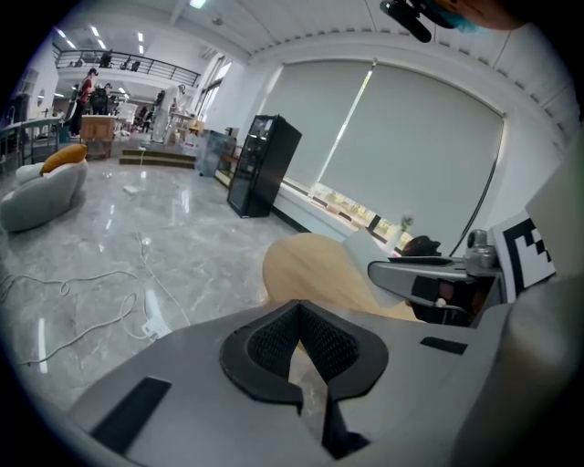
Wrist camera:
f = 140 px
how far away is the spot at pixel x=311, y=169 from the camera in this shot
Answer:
Depth: 167.3 centimeters.
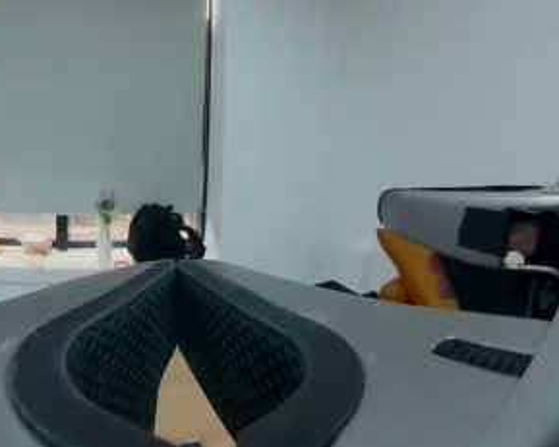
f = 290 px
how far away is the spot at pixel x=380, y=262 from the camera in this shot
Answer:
Depth: 207.0 centimeters.
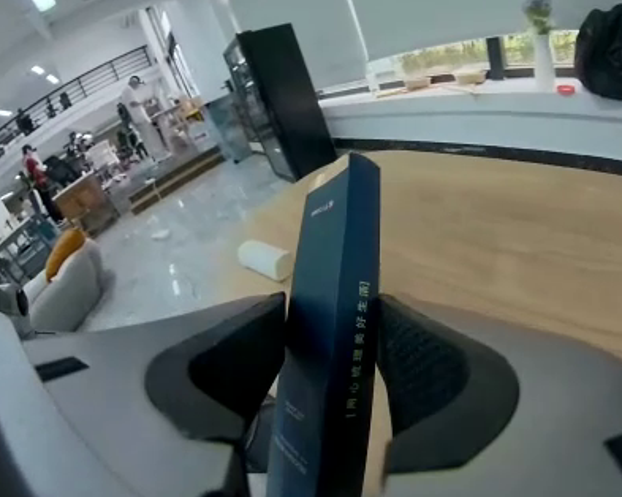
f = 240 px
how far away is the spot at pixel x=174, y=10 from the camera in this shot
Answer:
Depth: 233.0 centimeters.
